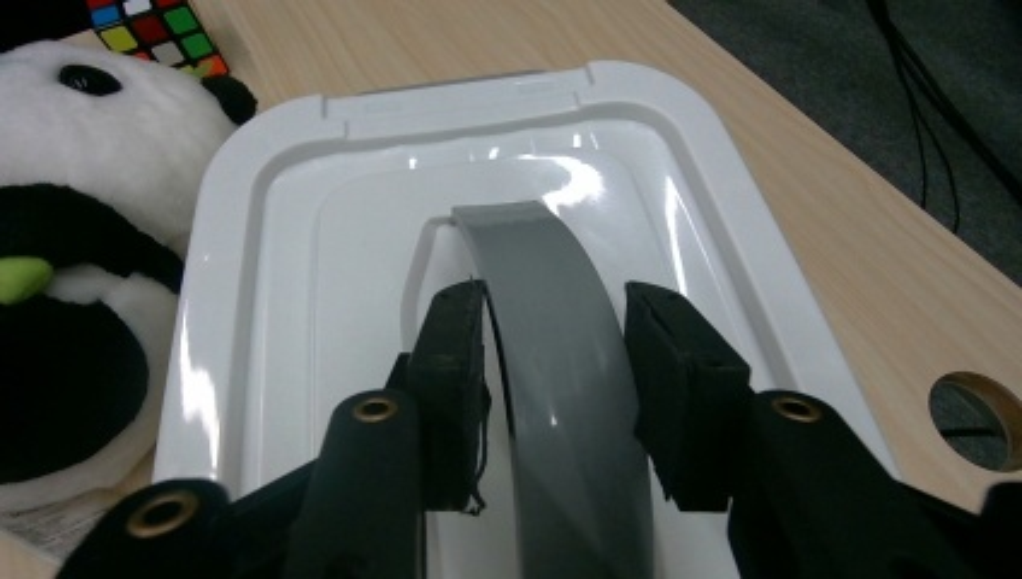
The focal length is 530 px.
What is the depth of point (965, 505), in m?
0.242
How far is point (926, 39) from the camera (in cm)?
133.6
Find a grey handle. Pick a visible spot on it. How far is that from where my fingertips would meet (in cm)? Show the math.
Where the fingertips would meet: at (551, 319), depth ≈ 11.2 cm
Grey handle: at (560, 363), depth ≈ 9.2 cm
Ahead = object depth - fingertip depth = 9.2 - 11.2 = -2.0 cm
Right of the fingertips ≈ 0.0 cm
Down from the fingertips ≈ 0.6 cm
Distance = sqrt(ahead^2 + right^2 + down^2) = sqrt((-2.0)^2 + 0.0^2 + 0.6^2) = 2.1 cm
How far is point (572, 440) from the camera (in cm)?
8.7
